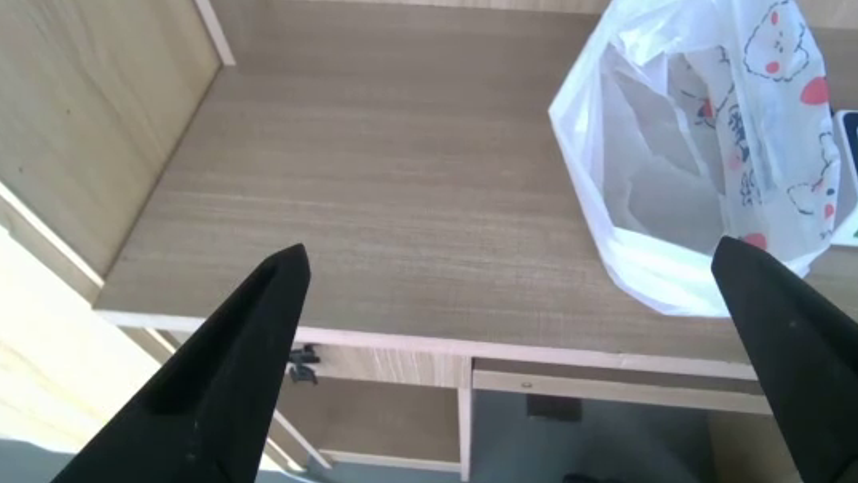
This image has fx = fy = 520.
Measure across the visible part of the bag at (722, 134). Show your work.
Actual size ≈ 22.0 cm
Edges: (574, 187), (828, 97)
Size in the image = √((828 - 574)² + (187 - 97)²) = 269 px
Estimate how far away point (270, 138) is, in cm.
52.7
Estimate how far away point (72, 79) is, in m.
0.387
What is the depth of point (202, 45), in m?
0.548
